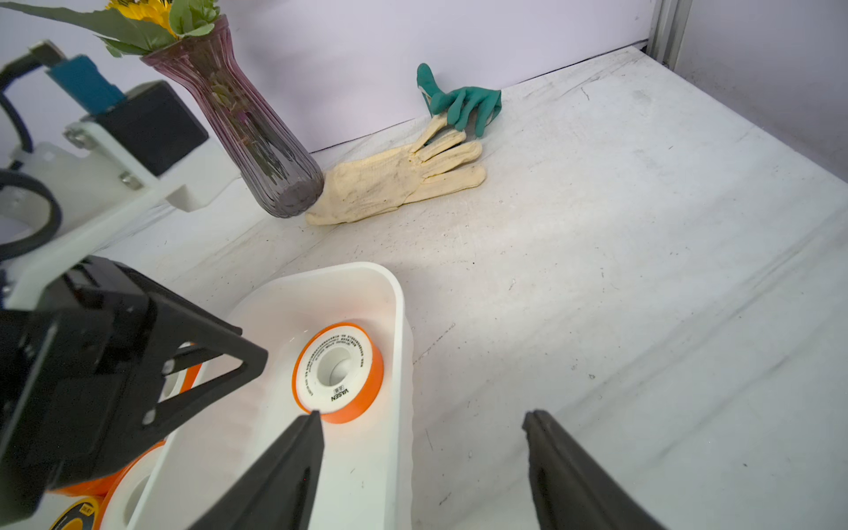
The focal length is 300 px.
I'm trying to figure out where the orange-rimmed plastic sealing tape spool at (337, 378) is compared to the tips of the gripper fingers. Can you give me x, y, z in centimeters? The axes follow the camera: x right, y up, z backward.

-6.8, -4.1, -15.0

State the position of the teal glove relative to the fingertips of the gripper as x, y, z values in centimeters, with the camera axes being x right, y up, z backward.

6.5, 25.6, -31.3

